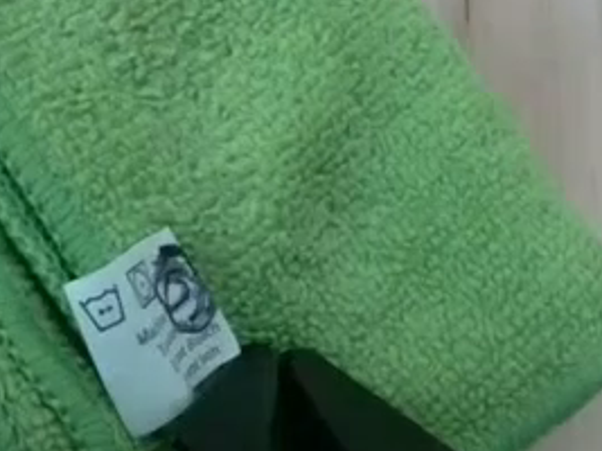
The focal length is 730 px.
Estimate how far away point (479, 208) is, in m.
0.096
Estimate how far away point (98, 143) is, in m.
0.085
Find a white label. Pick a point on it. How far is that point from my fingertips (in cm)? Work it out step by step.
Where the fingertips would meet: at (279, 381), depth ≈ 11.0 cm
White label: at (161, 341), depth ≈ 8.2 cm
Forward = object depth − fingertip depth = 8.2 − 11.0 = -2.8 cm
Right of the fingertips ≈ -1.6 cm
Down from the fingertips ≈ -0.9 cm
Straight-line distance = √(forward² + right² + down²) = √((-2.8)² + (-1.6)² + (-0.9)²) = 3.3 cm
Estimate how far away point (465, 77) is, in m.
0.101
